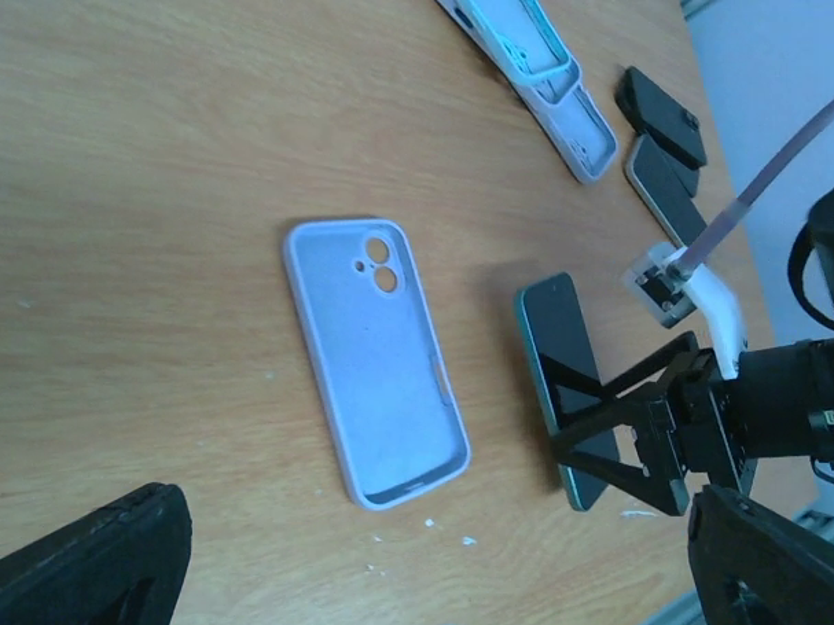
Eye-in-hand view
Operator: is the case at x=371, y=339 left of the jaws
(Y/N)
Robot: Y
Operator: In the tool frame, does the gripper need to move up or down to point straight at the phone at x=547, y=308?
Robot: down
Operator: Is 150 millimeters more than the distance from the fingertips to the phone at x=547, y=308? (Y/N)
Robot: N
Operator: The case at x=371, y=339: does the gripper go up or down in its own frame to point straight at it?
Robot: down
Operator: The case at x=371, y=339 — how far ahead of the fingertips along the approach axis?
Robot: 0.190 meters
